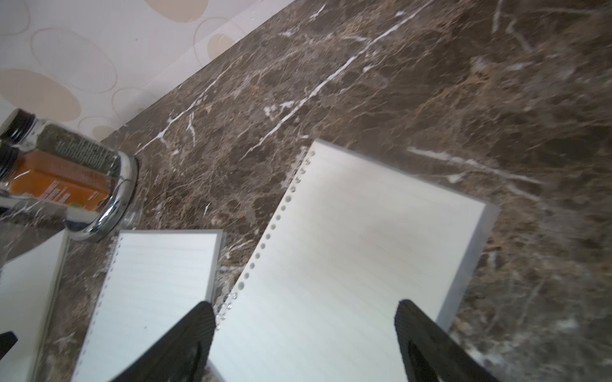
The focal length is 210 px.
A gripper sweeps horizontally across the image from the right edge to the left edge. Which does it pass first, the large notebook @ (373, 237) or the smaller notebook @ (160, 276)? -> the large notebook
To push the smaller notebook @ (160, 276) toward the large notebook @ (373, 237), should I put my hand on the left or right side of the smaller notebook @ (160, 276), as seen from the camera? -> left
